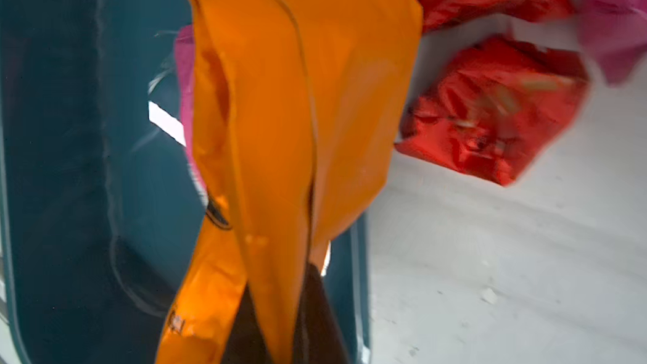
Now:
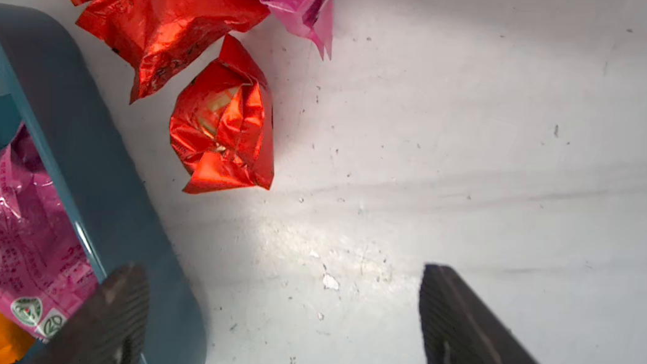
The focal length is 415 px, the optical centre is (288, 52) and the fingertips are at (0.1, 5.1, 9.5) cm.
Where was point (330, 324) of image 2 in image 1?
[471, 334]
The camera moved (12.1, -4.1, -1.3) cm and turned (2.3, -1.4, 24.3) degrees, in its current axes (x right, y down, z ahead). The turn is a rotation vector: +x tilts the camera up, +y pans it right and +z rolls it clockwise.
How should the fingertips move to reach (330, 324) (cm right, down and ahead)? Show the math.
Same point in image 1: (471, 334)
Lens distortion: small
Without the rotation = (471, 334) rotated by (-2.3, 1.4, -24.3) degrees = (596, 255)
Shift in x = 596 - 330 = 266 px
Pixels from centre = 596 - 288 = 308 px
Depth = (focal length * move right - pixels from centre * move ahead) / shift = (415 * 12.1 - 308 * (-1.3)) / 266 = (5021.5 - (-400.4)) / 266 = 5421.9 / 266 = 20.4 cm
Right of the camera ≈ 2.1 cm
Down from the camera ≈ 12.5 cm
From the fingertips = (right, down, depth) - fingertips = (2.1, 12.5, 20.4) - (0.1, 5.1, 9.5) = (2.0, 7.4, 10.9) cm
Would the fingertips close on that exact spot? no
